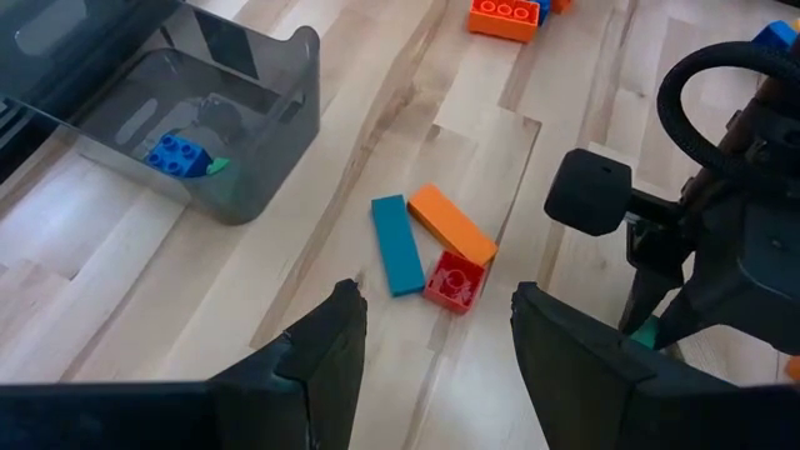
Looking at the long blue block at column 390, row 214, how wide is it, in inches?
1.0 inches
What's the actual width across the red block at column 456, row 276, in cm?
3.5 centimetres
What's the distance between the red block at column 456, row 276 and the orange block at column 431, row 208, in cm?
5.6 centimetres
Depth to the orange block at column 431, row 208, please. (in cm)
30.0 centimetres
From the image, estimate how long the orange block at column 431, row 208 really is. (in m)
0.073 metres
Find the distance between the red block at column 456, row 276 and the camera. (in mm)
277 millimetres
